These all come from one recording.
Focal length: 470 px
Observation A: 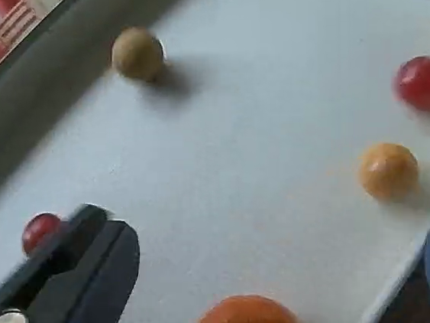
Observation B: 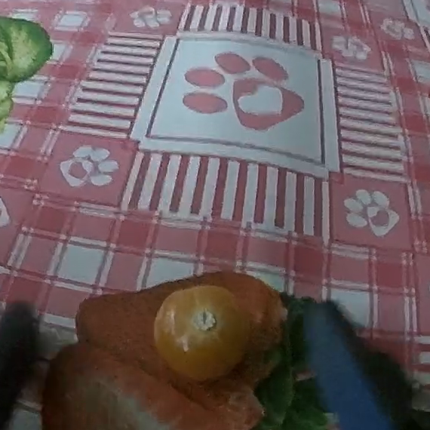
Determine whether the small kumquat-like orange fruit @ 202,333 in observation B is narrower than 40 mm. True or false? True
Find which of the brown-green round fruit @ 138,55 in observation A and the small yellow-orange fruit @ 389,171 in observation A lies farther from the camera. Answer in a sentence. I think the brown-green round fruit.
